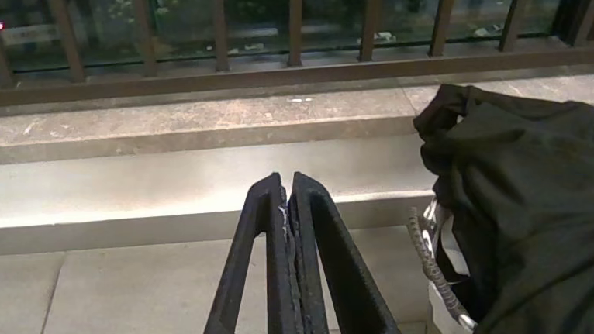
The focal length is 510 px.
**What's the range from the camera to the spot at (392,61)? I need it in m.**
0.920 m

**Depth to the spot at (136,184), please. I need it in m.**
0.913 m

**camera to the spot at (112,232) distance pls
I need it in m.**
0.949 m

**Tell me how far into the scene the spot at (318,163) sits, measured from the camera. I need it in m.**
0.940 m

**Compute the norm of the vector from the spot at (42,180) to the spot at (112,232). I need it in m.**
0.163 m

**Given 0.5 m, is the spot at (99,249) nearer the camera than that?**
No

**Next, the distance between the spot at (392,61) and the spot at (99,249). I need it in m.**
0.657 m

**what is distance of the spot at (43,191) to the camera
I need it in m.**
0.897 m

